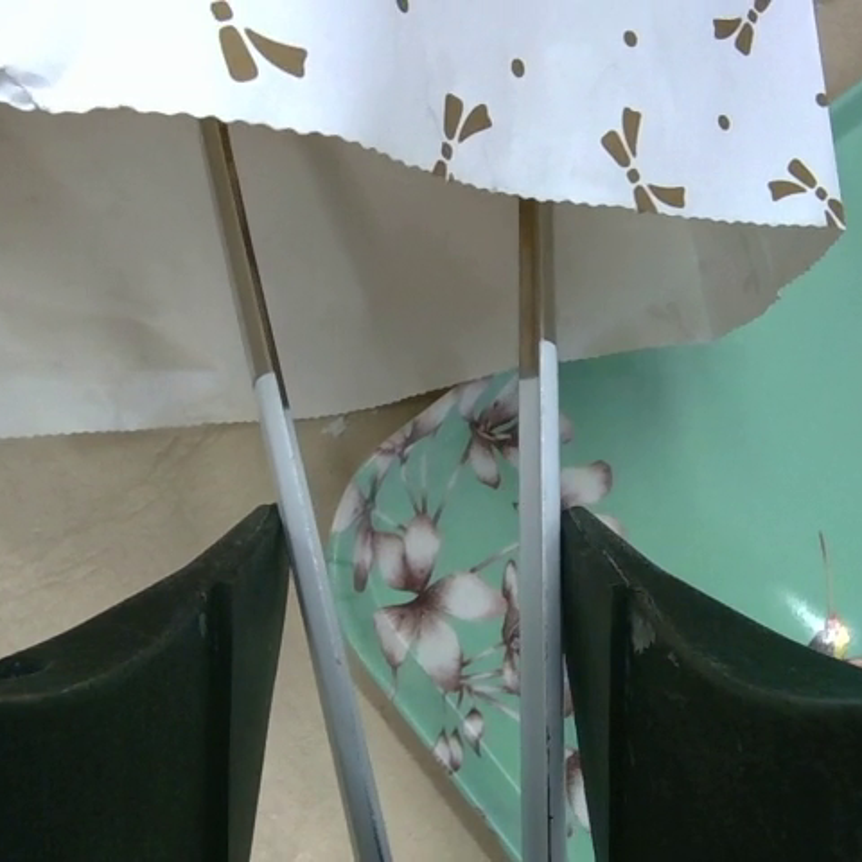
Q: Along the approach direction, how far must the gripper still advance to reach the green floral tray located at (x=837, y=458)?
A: Close to 3 in.
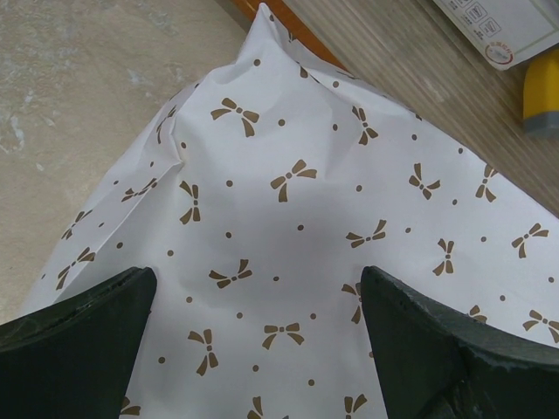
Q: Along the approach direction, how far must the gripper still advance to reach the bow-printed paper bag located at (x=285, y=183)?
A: Close to 1 in.
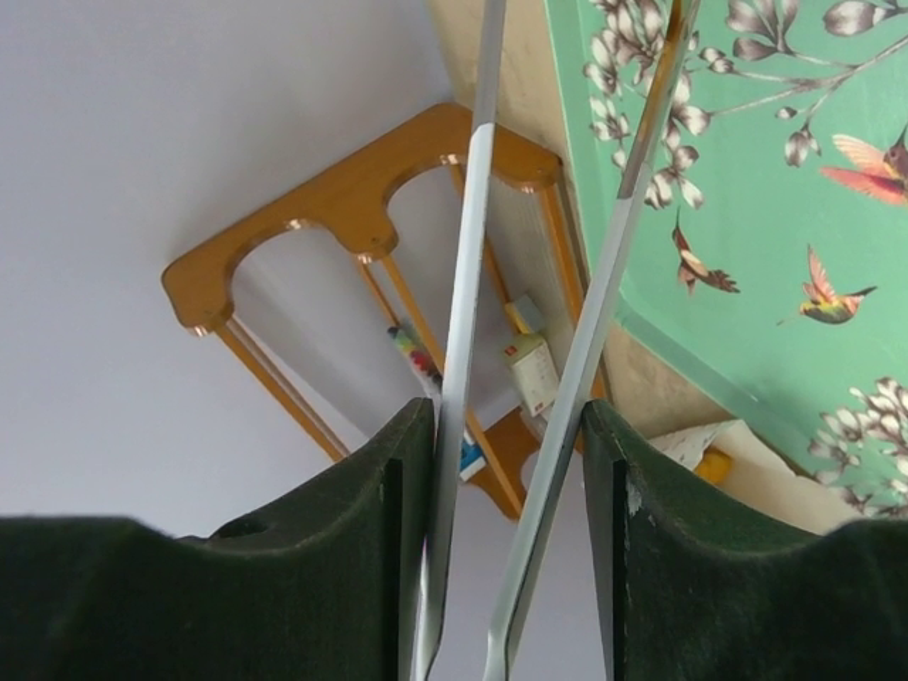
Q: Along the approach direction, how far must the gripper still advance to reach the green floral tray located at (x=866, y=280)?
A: Close to 5 in.
